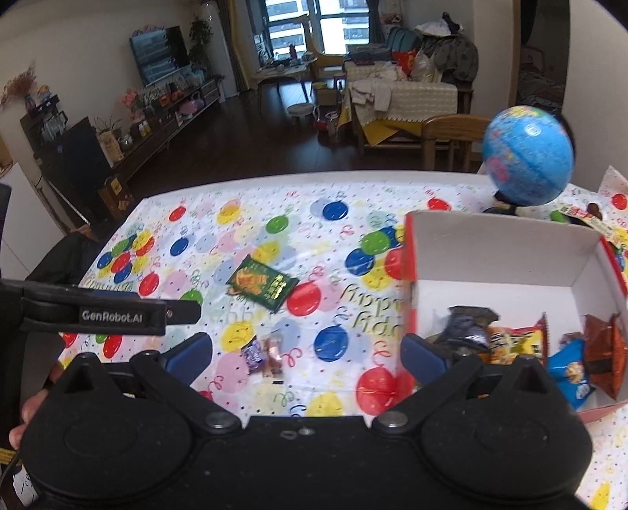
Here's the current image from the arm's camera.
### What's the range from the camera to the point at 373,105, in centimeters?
162.0 cm

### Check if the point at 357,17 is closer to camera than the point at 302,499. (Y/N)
N

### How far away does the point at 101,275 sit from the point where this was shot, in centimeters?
47.1 cm

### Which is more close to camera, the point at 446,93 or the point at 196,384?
the point at 196,384

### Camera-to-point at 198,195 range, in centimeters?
59.0 cm

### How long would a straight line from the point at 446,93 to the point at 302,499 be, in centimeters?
200.5 cm

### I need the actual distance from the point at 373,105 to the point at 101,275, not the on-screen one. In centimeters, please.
175.1 cm

